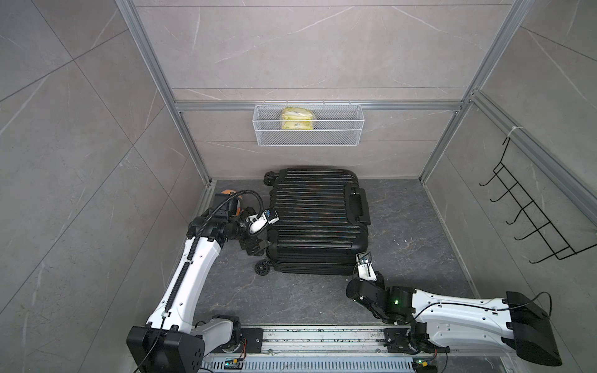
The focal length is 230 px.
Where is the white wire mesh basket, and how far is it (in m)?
(286, 125), 0.881 m
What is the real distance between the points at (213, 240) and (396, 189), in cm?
98.9
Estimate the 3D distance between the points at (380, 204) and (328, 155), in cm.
35.7
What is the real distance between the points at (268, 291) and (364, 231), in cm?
42.4
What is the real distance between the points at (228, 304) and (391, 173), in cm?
101.3
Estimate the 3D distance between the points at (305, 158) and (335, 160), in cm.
15.6
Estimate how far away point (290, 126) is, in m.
0.880
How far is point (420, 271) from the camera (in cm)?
91.2
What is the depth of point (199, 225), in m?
0.511
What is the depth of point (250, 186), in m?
1.204
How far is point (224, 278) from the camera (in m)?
0.899
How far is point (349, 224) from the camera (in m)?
0.803
